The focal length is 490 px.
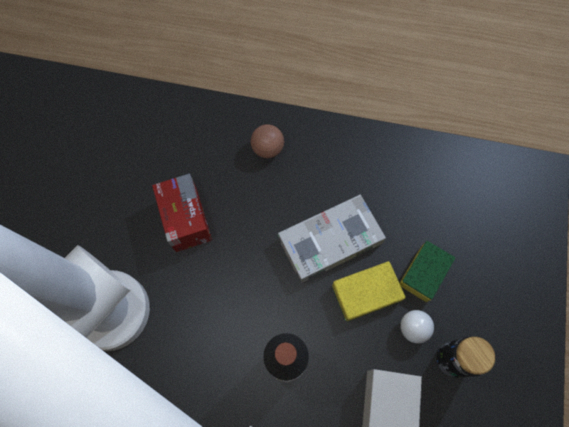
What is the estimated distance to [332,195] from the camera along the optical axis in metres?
0.979

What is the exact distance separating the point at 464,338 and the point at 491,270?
196 mm

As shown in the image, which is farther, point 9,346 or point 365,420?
point 365,420

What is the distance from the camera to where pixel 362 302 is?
0.870 m

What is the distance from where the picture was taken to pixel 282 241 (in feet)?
2.996

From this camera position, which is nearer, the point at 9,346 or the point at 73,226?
the point at 9,346

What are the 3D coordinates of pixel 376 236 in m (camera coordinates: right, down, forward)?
(0.171, 0.043, 0.909)

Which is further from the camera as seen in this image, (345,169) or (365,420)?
(345,169)

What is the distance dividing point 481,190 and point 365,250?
27.3 centimetres

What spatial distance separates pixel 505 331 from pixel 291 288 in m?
0.393

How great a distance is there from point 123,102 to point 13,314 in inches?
33.59

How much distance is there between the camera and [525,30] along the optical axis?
186.8 centimetres

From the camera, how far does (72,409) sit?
278 mm

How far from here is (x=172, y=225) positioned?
0.884 meters

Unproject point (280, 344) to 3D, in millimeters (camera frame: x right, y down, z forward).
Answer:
(-5, 184, 689)

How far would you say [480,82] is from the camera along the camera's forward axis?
1.792m

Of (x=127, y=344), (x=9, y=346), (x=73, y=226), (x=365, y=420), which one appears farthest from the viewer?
(x=73, y=226)

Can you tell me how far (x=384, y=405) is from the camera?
2.556 feet

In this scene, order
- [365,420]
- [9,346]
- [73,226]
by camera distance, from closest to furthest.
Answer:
[9,346], [365,420], [73,226]

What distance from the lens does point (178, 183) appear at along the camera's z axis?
35.86 inches

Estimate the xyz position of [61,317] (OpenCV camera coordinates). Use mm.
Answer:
(-301, 141, 662)

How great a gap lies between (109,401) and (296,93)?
1.596m

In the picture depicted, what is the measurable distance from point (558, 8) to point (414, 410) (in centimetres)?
179.5
